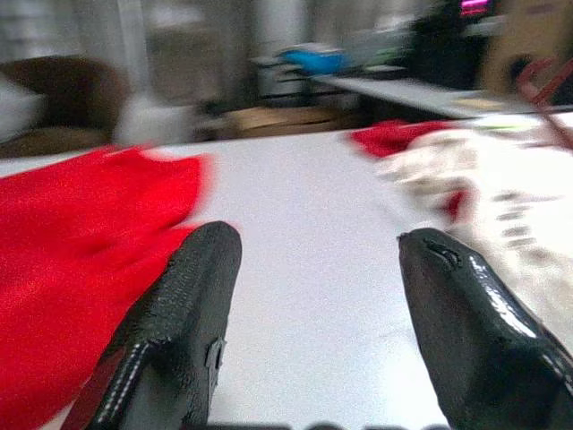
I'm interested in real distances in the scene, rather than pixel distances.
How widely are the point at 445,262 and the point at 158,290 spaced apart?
57 mm

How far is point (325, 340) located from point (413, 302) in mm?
172

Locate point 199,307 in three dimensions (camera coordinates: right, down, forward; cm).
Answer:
(-1.6, 1.6, 6.4)

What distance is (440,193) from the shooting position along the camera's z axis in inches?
17.26

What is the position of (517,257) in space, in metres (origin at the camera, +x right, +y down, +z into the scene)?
(0.181, 0.033, 0.285)

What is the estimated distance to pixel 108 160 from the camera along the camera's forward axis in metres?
0.47

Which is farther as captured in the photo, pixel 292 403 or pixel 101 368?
pixel 292 403

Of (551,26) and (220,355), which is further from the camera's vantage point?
(551,26)

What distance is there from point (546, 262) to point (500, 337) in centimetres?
27.5

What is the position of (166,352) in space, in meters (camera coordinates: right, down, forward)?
(-0.019, 0.022, 0.057)

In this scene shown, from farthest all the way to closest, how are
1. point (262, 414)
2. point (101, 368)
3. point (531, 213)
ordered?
point (531, 213) → point (262, 414) → point (101, 368)

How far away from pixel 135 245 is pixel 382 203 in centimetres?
27.1

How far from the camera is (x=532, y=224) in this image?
319 mm

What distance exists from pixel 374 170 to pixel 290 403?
0.37m

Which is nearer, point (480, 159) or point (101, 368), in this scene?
point (101, 368)

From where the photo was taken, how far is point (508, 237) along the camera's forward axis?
1.008 feet

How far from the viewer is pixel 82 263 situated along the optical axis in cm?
26.1

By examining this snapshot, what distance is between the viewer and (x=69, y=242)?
0.27 meters

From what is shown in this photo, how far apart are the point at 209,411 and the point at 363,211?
0.35m

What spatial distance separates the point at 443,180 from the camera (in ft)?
1.49

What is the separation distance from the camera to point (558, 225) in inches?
12.52

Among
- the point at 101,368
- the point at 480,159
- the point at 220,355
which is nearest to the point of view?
the point at 101,368

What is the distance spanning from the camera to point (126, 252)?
0.30 metres
